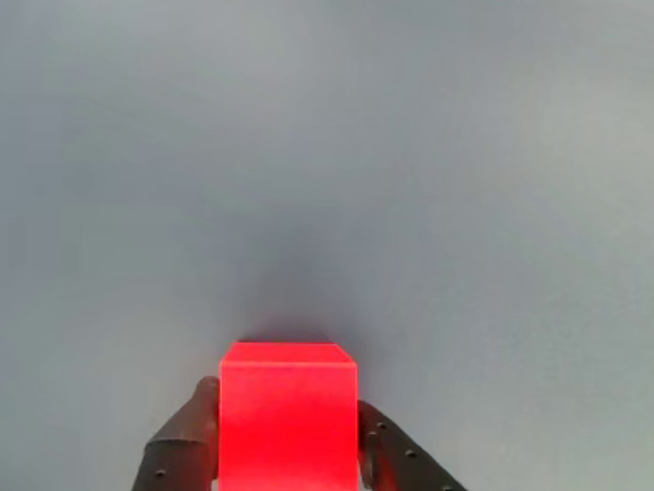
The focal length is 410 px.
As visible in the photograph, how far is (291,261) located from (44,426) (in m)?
0.11

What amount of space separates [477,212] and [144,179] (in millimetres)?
122

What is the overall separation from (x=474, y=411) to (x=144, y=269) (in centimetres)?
13.0

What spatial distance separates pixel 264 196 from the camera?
5.79 inches

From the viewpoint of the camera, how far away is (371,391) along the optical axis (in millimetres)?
152

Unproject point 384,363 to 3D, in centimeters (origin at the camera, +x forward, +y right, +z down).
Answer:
(15.3, 2.0, 4.3)

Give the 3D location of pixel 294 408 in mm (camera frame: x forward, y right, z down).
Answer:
(105, -9, 42)

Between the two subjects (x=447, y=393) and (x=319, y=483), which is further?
(x=447, y=393)

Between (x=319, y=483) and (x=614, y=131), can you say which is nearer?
(x=319, y=483)

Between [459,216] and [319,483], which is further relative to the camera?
[459,216]

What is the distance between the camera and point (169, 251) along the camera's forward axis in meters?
0.14

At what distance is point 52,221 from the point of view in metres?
0.14

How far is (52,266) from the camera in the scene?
0.13m

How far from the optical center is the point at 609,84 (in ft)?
0.55

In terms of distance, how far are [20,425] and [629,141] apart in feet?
0.80

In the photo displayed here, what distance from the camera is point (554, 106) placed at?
16.4cm

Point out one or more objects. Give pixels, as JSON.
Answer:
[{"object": "red cube", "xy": [289, 425]}]

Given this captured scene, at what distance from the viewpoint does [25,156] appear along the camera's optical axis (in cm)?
13.4
